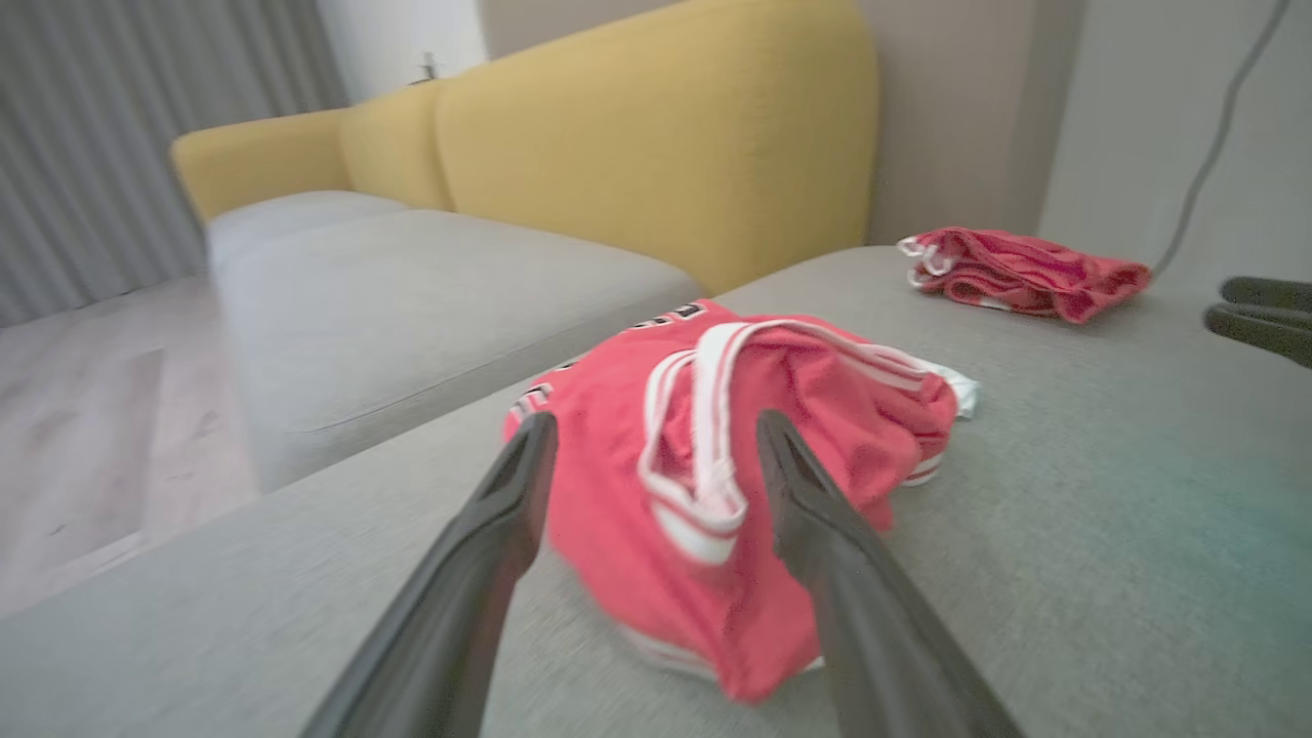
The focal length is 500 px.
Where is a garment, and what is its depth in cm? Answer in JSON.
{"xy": [999, 270], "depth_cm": 37.9}
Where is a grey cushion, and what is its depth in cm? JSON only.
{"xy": [1100, 541], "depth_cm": 21.0}
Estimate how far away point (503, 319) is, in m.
0.58
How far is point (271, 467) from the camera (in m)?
0.46
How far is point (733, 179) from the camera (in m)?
0.68
